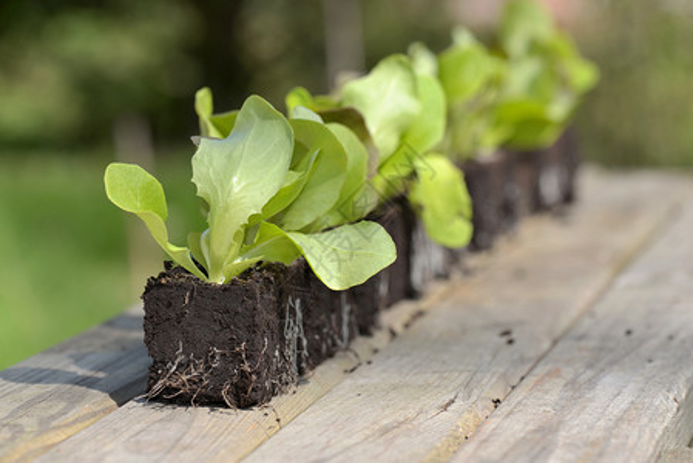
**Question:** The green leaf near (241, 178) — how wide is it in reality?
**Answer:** 2.7 cm

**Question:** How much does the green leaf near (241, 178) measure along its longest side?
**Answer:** 5.6 cm

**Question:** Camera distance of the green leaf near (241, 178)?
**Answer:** 41.2 cm

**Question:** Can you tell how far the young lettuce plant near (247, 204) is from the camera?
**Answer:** 41.1 cm

